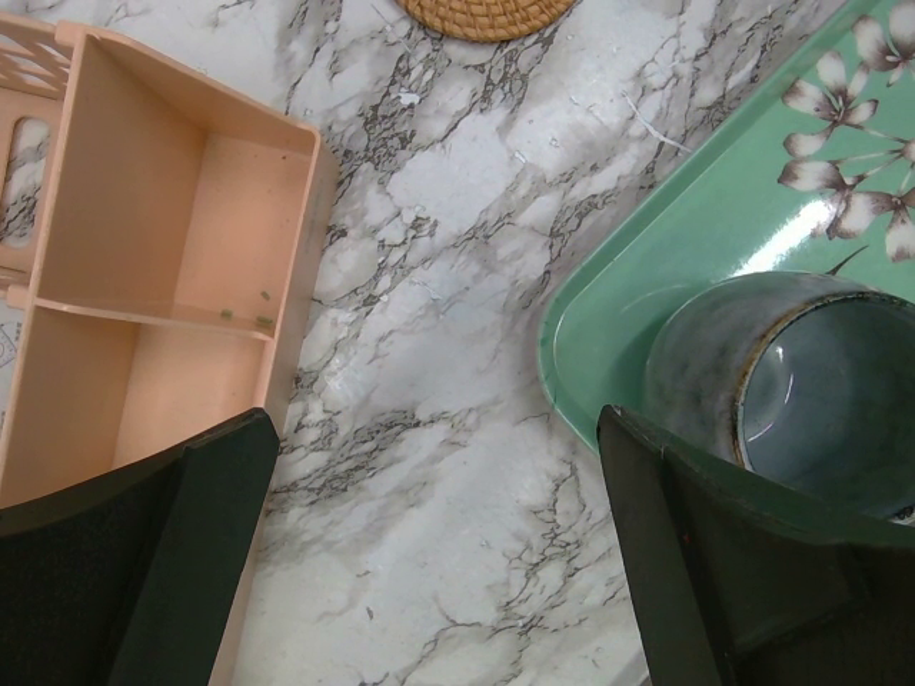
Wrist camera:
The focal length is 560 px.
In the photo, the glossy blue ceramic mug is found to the right of the gripper.
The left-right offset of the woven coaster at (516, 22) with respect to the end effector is 3.3 cm right.
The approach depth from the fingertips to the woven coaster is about 19.2 cm.
